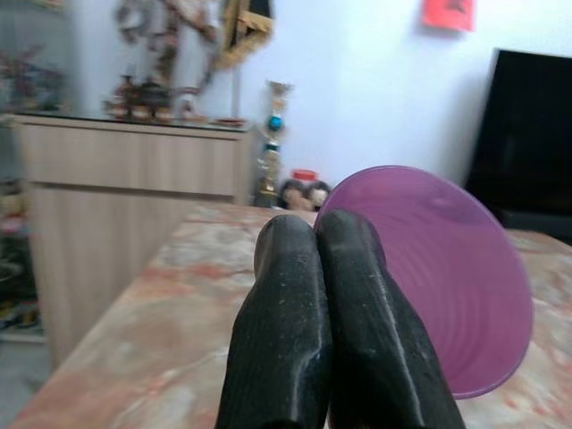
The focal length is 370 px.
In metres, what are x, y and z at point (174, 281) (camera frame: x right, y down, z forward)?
(-0.152, 0.091, 0.491)

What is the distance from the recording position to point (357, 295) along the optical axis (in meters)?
0.065

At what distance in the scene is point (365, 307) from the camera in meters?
0.063

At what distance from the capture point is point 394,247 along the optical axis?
0.477ft

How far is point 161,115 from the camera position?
0.934 m

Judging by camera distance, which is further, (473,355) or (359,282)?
(473,355)

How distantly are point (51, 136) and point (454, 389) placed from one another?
1.032 meters

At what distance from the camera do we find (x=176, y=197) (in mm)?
949

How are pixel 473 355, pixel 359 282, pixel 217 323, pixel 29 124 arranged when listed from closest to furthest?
pixel 359 282 → pixel 473 355 → pixel 217 323 → pixel 29 124

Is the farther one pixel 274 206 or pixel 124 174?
pixel 274 206

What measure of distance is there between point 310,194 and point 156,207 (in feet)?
2.021

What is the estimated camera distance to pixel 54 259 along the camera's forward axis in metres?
0.995

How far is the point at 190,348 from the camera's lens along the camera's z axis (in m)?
0.364

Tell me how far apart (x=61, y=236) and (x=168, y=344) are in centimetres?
78.3

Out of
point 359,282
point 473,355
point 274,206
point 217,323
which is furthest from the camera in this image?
point 274,206

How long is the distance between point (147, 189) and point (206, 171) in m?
0.164

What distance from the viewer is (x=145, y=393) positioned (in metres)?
0.303

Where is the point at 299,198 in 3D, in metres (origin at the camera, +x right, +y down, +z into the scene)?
(0.048, -0.060, 1.346)

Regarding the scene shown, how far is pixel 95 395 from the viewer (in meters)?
0.297

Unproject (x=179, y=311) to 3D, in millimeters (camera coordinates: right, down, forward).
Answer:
(-127, 113, 425)

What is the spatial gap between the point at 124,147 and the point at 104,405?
2.428ft

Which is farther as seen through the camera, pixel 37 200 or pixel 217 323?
pixel 37 200

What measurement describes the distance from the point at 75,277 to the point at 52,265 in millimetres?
68
